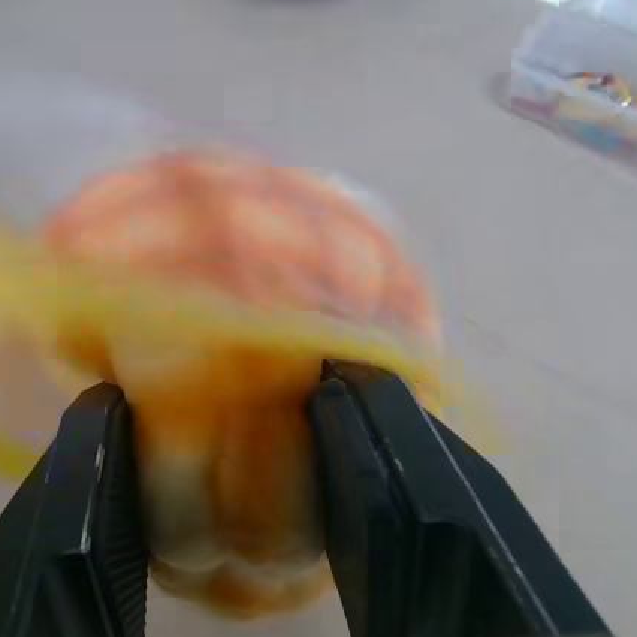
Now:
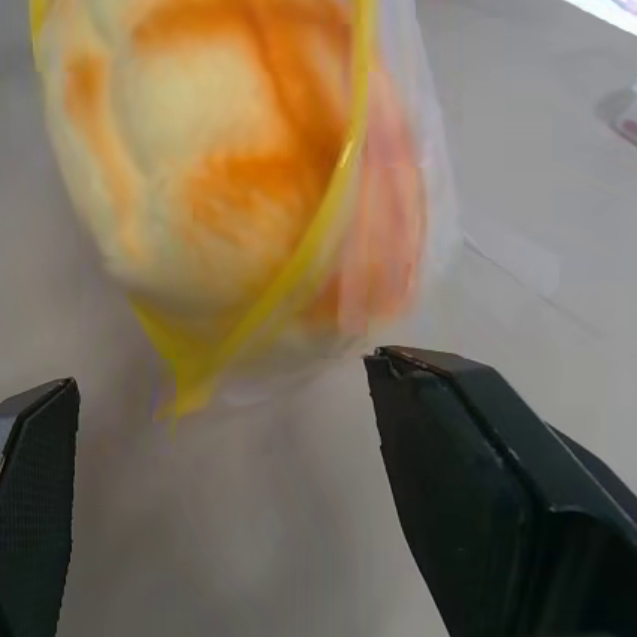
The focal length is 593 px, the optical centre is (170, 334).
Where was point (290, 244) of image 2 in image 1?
moved
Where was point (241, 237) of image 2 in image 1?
moved
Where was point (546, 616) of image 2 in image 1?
on the gripper
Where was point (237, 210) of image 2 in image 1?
moved
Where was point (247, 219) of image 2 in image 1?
moved
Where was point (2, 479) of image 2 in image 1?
on the gripper
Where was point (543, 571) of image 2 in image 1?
on the gripper
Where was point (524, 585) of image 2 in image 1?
on the gripper
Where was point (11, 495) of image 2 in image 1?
on the gripper
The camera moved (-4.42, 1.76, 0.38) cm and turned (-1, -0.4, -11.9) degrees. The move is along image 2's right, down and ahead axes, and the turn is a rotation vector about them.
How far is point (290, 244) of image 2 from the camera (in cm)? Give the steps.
In image 1: it moved, so can't triangulate
Estimated depth ≈ 8.1 cm
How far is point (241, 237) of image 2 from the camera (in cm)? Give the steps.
In image 1: it moved, so can't triangulate
Estimated depth ≈ 8.1 cm
